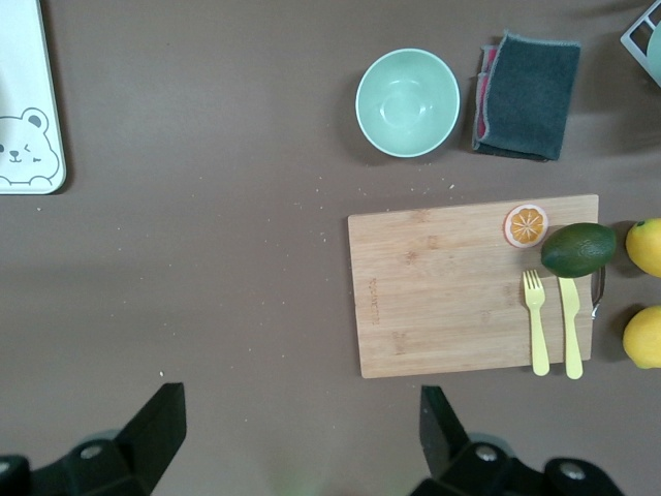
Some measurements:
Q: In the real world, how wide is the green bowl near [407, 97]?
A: 11.9 centimeters.
